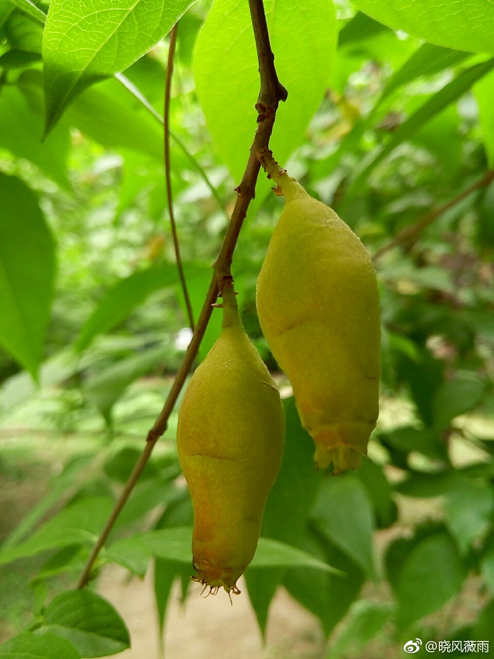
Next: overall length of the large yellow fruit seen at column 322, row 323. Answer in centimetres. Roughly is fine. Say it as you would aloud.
four centimetres

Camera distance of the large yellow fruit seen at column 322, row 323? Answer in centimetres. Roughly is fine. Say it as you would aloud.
ten centimetres

